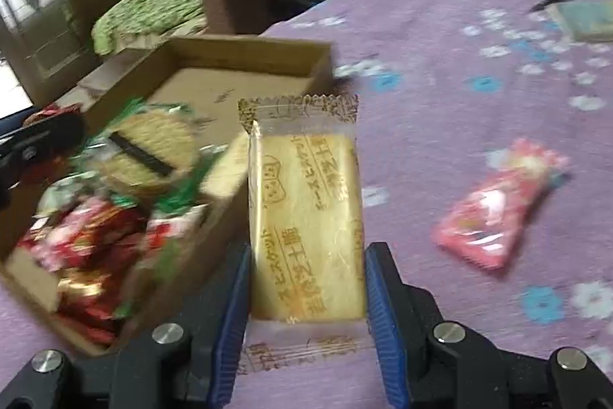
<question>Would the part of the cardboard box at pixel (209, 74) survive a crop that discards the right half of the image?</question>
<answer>Yes</answer>
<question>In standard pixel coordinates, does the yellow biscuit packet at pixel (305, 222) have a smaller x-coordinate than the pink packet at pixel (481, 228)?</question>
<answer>Yes</answer>
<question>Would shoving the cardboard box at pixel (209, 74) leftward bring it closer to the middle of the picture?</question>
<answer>No</answer>
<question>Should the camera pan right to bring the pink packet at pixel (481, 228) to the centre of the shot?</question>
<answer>Yes</answer>
